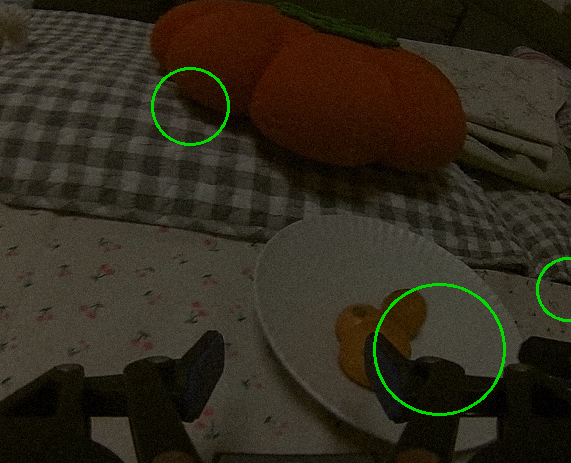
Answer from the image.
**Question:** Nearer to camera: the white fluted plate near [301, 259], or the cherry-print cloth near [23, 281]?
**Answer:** The cherry-print cloth, I think.

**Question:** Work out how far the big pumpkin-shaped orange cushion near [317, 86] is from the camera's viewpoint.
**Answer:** The camera is 31.6 cm from the big pumpkin-shaped orange cushion near [317, 86].

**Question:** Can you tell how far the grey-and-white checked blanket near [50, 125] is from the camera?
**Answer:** Its depth is about 29.8 cm.

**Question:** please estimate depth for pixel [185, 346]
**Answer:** About 24.2 cm.

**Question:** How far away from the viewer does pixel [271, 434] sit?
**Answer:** Somewhere near 20.8 cm.

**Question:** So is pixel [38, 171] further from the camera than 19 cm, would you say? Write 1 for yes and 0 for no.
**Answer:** 1

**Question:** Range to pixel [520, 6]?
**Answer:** Looks like 80.4 cm.

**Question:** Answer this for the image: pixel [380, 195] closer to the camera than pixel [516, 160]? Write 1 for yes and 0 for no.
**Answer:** 1

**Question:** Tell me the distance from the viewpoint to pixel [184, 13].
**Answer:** It's roughly 37.8 cm from the lens.

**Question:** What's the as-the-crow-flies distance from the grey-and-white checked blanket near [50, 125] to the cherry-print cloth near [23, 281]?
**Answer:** They're about 13.6 cm apart.

